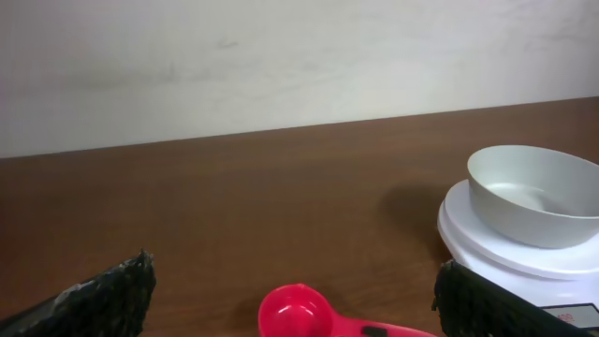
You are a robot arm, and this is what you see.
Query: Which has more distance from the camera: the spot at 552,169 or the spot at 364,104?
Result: The spot at 364,104.
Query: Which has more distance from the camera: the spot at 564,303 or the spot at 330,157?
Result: The spot at 330,157.
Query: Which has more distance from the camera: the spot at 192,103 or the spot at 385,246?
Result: The spot at 192,103.
